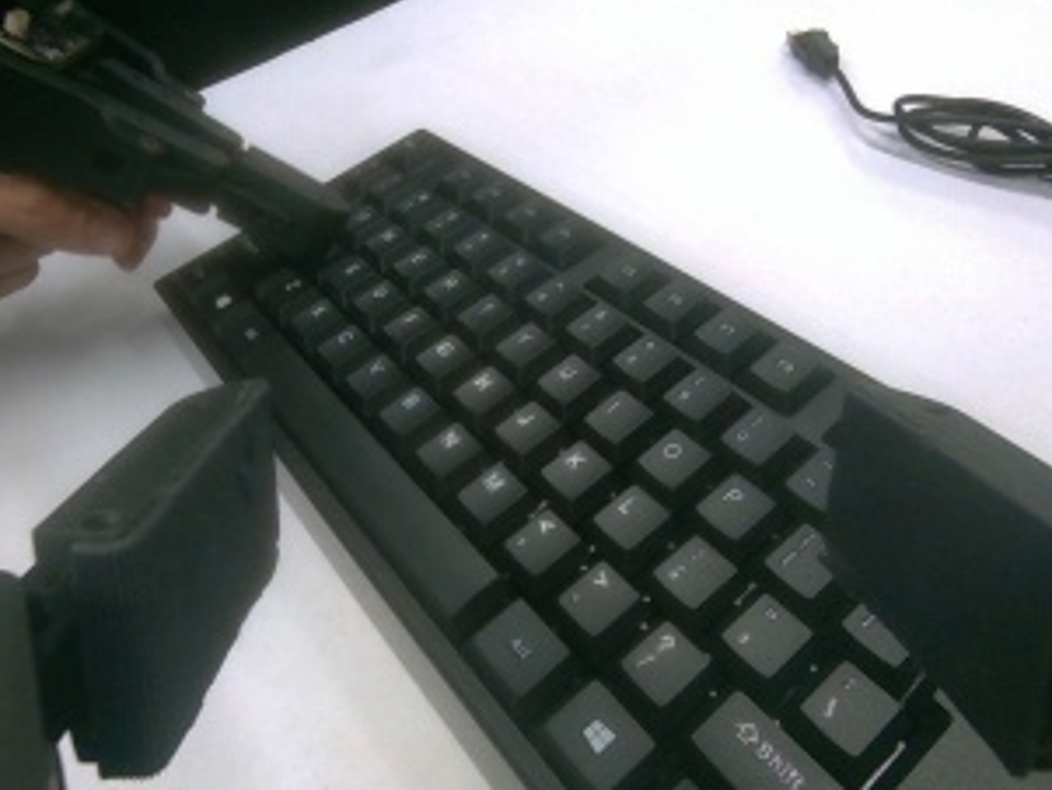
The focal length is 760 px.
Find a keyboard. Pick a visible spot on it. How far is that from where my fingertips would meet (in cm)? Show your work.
Where the fingertips would meet: pixel (541, 415), depth ≈ 11.2 cm
Keyboard: pixel (557, 421), depth ≈ 19.8 cm
Ahead = object depth - fingertip depth = 19.8 - 11.2 = 8.6 cm
Right of the fingertips ≈ 1.1 cm
Down from the fingertips ≈ 0.7 cm
Distance = √(ahead² + right² + down²) = √(8.6² + 1.1² + 0.7²) = 8.7 cm
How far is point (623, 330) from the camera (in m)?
0.22
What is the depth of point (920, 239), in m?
0.25
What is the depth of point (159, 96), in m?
0.24
